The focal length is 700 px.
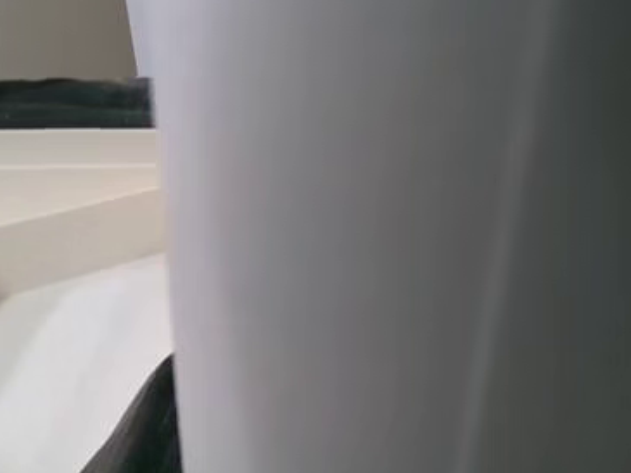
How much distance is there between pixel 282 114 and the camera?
51mm

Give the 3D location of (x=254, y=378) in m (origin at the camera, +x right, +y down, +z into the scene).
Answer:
(-0.005, 0.012, 0.060)

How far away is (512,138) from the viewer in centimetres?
4.7

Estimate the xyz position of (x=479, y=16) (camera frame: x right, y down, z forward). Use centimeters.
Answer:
(1.1, -1.4, 4.6)

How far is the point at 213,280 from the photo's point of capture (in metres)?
0.061

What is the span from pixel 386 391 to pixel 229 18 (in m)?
0.031

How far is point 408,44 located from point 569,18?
10mm

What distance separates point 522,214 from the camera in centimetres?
4.9

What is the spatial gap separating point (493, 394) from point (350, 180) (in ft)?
0.065

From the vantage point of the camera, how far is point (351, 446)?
57 mm

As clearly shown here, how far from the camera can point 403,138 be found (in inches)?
1.98

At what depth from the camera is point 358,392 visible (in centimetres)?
5.6

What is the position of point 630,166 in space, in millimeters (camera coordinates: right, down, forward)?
(21, -5, 47)

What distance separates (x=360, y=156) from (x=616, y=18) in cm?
1.9

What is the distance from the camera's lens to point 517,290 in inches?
1.99

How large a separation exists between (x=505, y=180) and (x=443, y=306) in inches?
0.42

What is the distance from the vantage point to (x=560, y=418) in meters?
0.054

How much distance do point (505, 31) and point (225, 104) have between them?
20mm
